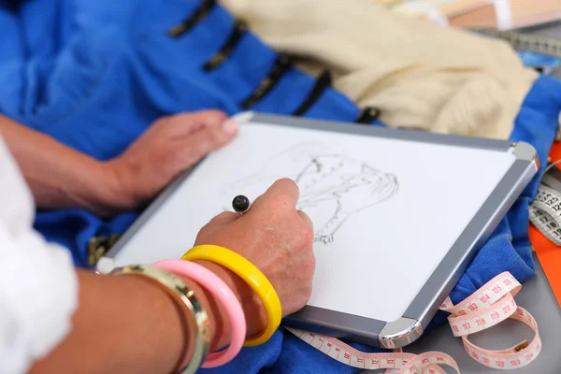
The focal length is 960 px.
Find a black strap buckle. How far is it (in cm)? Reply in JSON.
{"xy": [268, 81], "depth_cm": 98.2}
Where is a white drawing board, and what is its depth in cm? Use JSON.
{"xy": [347, 207], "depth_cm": 75.5}
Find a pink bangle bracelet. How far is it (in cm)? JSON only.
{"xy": [222, 298], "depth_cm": 62.4}
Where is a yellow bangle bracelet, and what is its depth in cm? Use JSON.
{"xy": [248, 279], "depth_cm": 64.1}
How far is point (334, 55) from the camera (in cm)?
94.9
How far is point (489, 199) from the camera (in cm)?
71.0
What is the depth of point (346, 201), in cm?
76.0
